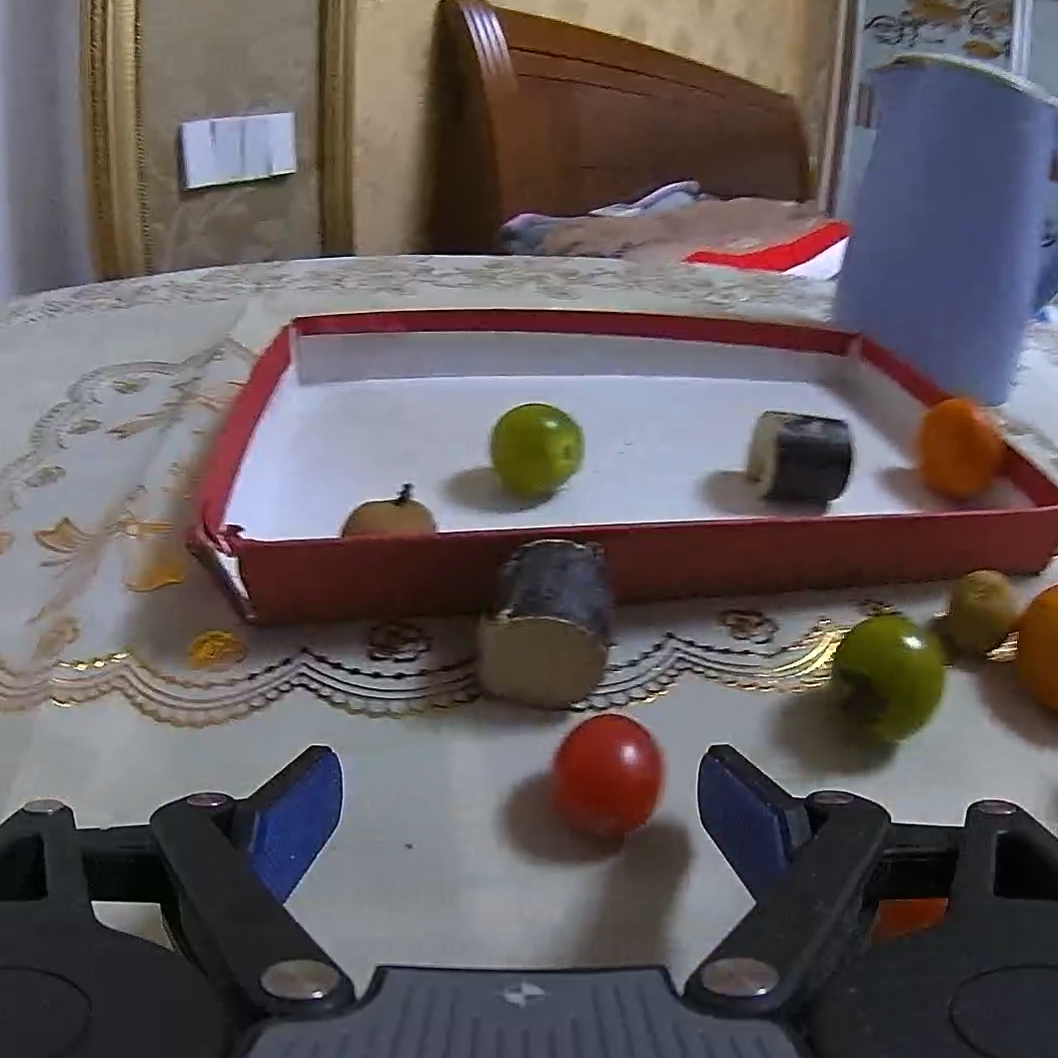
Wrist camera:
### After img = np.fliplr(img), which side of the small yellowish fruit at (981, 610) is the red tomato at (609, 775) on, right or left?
right

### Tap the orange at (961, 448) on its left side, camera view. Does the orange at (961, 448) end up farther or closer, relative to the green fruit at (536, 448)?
farther

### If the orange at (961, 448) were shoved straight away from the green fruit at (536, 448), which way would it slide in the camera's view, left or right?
right

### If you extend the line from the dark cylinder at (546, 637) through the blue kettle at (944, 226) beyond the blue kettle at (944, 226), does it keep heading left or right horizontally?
right

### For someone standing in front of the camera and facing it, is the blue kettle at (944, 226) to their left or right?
left

